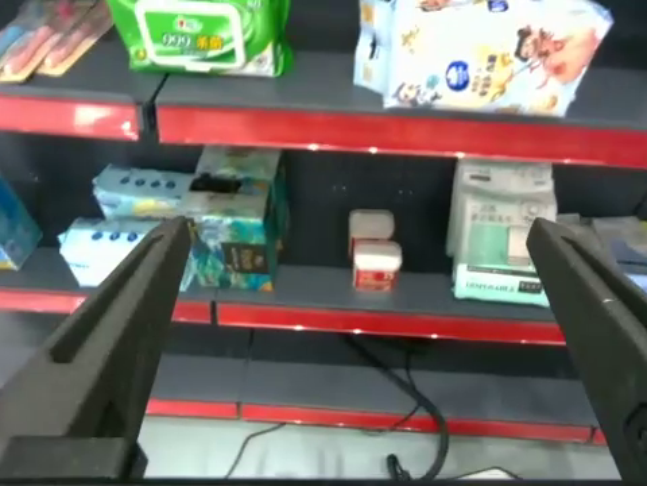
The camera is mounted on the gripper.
**Question:** Which is further off, the green pack @ (201, 34) or the spot at (2, 170)? Format: JSON
**Answer:** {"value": "spot at (2, 170)"}

**Question:** Between the spot at (262, 34) and the spot at (494, 192), what's closest to the camera? Format: JSON
**Answer:** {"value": "spot at (262, 34)"}

**Question:** From the camera's point of view, is the spot at (545, 408) more than 200 centimeters away? Format: JSON
**Answer:** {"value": false}

